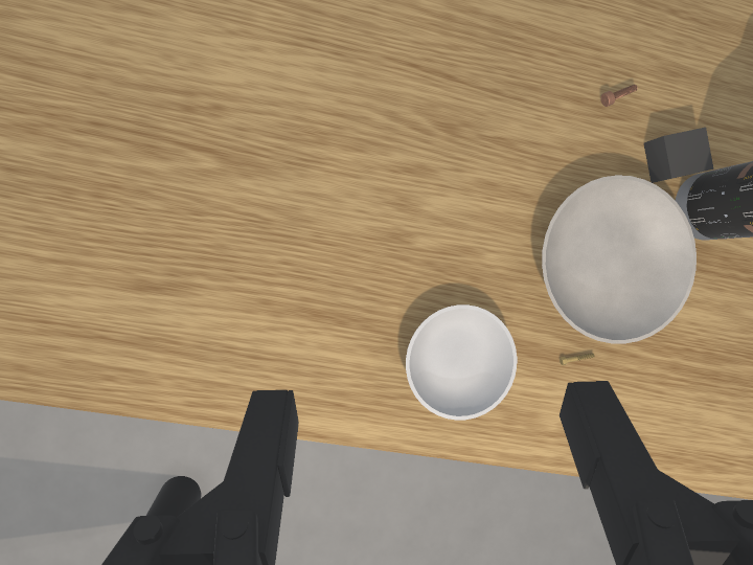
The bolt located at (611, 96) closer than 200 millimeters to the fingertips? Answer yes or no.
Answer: no
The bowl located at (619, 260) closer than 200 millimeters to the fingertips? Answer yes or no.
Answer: no
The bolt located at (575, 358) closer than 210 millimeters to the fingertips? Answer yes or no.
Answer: no
